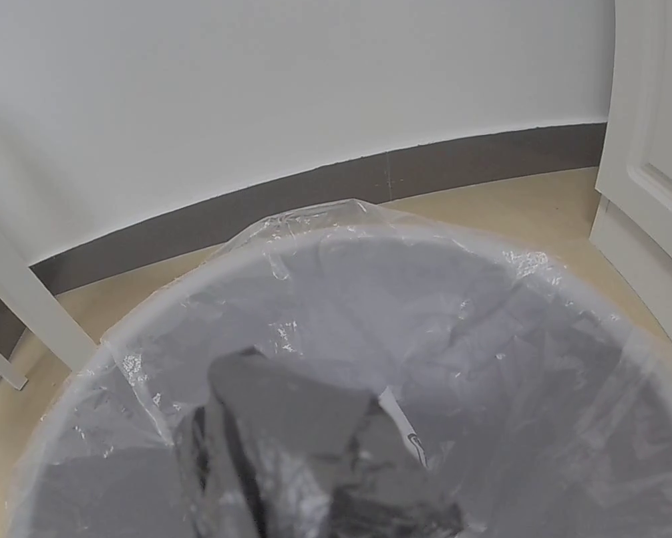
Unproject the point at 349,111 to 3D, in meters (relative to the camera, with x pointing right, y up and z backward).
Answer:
(0.028, 0.248, -0.544)

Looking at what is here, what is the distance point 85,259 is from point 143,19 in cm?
46.7

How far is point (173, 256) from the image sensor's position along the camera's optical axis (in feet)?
2.070

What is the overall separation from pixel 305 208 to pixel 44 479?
0.573 m

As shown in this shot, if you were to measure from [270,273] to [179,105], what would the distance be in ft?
1.516

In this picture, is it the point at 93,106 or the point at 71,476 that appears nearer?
the point at 71,476

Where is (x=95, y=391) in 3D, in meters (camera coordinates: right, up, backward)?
(-0.097, -0.048, -0.112)

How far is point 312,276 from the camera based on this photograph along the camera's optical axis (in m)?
0.159

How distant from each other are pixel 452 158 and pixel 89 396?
64.2 centimetres

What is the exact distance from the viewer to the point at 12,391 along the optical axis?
410mm

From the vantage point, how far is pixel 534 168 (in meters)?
0.650

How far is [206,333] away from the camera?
15.1cm

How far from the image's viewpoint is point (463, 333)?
151 mm

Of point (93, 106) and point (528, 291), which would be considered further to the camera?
point (93, 106)

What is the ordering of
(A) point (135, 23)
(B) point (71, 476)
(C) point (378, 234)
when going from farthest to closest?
(A) point (135, 23) → (C) point (378, 234) → (B) point (71, 476)

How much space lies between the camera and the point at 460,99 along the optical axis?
55.9cm

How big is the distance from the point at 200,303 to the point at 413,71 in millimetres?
526

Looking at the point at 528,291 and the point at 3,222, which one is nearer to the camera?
the point at 528,291

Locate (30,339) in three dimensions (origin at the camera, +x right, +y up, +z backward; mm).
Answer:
(-614, -125, -512)

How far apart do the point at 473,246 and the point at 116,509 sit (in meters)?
0.183

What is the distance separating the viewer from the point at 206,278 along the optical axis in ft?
0.498

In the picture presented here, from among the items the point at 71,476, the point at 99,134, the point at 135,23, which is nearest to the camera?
the point at 71,476

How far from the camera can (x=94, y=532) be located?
3.33 inches
